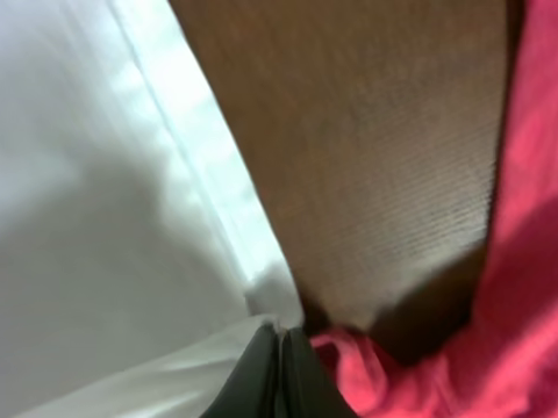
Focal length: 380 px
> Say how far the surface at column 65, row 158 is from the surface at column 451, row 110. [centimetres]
Estimated: 16.2 centimetres.
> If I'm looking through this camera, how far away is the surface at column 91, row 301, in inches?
6.8 inches or so.
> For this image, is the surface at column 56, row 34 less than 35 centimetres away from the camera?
yes
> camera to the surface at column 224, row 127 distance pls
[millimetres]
153 millimetres.
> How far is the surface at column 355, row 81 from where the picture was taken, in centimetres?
Estimated at 14.9 centimetres.
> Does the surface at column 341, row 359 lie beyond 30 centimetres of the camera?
no
